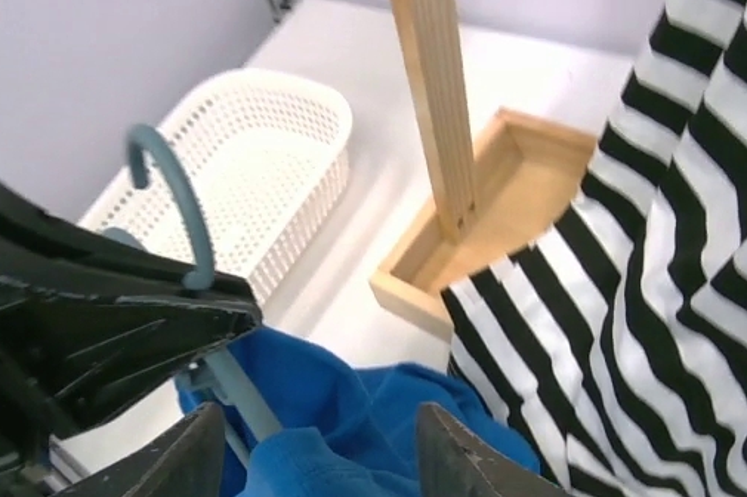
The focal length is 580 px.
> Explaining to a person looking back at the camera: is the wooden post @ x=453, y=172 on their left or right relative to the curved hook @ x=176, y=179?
Left
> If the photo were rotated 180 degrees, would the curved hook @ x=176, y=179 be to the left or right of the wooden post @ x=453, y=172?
Right
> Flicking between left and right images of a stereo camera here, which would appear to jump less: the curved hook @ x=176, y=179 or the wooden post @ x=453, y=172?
The wooden post
